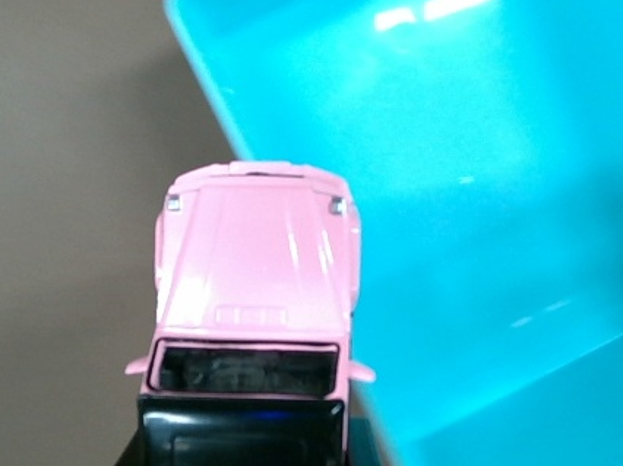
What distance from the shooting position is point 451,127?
36.6 cm

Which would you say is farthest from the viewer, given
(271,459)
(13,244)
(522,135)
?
(522,135)

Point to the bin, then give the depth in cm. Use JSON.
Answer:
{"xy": [511, 154], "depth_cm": 37.1}

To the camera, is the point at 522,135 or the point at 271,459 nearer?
the point at 271,459

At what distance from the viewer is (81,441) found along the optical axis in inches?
14.45

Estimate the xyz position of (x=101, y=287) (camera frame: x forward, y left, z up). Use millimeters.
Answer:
(356, 134, -35)

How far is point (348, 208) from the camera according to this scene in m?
0.147

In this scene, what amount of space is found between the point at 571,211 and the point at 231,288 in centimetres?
30.9

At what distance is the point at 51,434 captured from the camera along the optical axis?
36.4 centimetres

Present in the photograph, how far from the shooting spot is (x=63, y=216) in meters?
0.348

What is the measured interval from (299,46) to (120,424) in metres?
0.271

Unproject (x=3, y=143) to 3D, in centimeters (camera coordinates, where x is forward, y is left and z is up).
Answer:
(33.8, 18.7, 5.4)

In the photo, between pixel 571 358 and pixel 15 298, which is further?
pixel 571 358

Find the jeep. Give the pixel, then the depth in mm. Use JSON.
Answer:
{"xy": [253, 275], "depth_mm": 134}

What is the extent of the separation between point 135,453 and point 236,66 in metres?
0.264

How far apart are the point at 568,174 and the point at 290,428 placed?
0.313 m

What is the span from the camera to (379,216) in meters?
0.369

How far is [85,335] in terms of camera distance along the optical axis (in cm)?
35.9

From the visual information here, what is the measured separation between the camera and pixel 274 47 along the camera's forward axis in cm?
34.8
